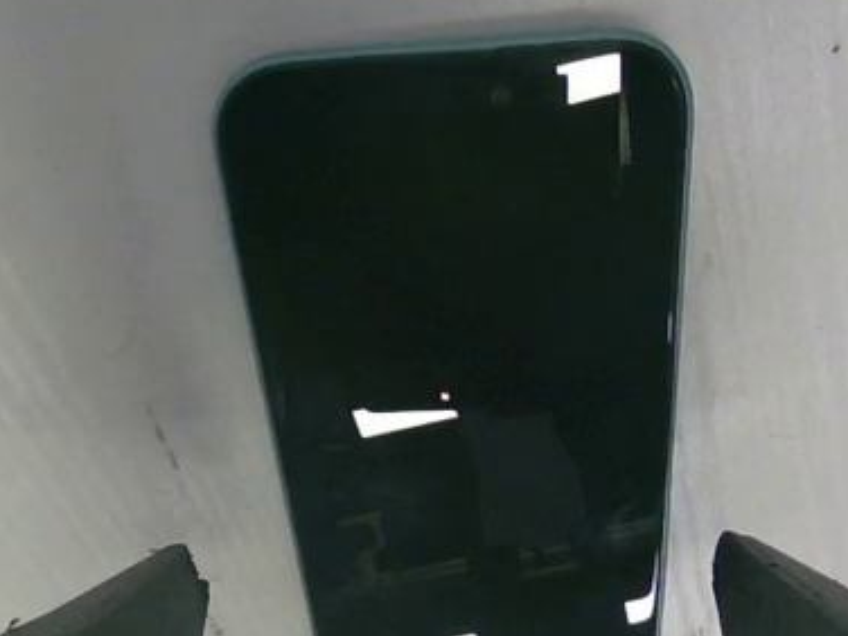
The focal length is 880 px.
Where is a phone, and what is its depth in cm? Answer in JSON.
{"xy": [458, 213], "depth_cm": 13.9}
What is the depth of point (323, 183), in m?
0.136
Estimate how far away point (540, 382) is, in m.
0.155
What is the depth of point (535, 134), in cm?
13.4
